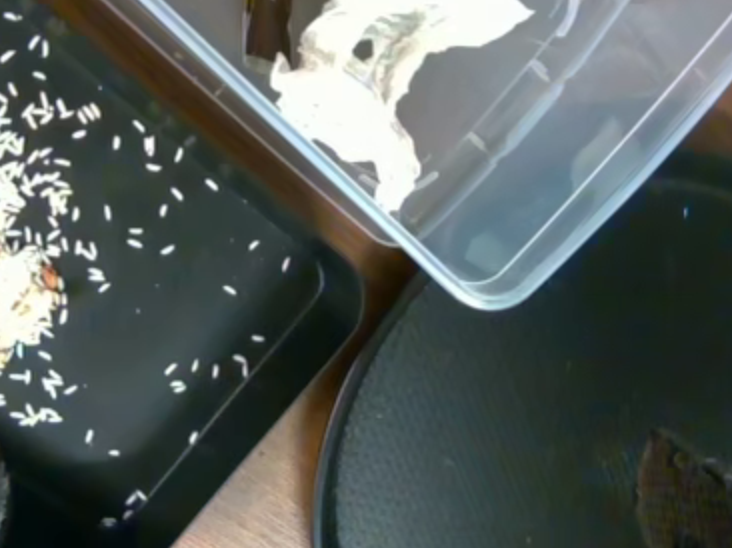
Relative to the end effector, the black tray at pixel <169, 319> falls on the left.
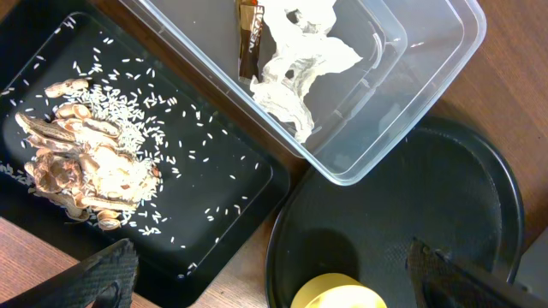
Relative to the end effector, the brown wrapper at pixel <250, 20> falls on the left.
